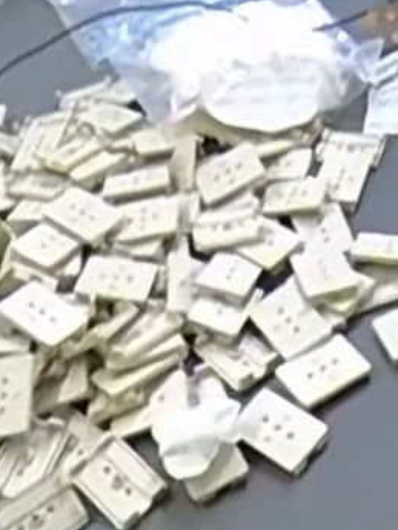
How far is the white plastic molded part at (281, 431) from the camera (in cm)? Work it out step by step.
Edge pixels: (243, 407), (315, 454)
True span ~ 3.8 cm
Span in the image = sqrt((315 - 243)**2 + (454 - 407)**2) = 86 px
Focal length ~ 1000 px
Distance = focal length * true span / span in the image = 1000 * 3.8 / 86 = 44.2 cm
